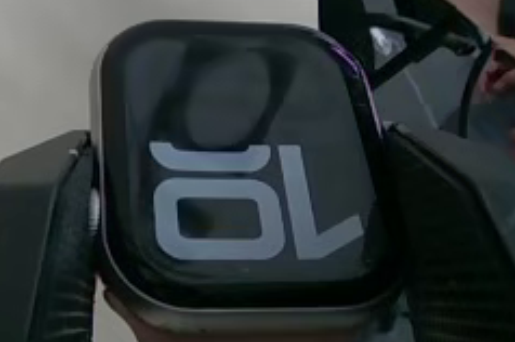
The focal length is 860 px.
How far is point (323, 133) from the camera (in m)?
0.102
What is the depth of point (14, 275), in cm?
6.9
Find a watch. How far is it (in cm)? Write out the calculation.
Location: (249, 254)
Endpoints: (120, 311), (390, 297)
Span in the image = √((390 - 120)² + (311 - 297)²) = 270 px
True span ≈ 2.8 cm
Depth = focal length × true span / span in the image = 860 × 2.8 / 270 = 8.9 cm
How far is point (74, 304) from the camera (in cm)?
8.3
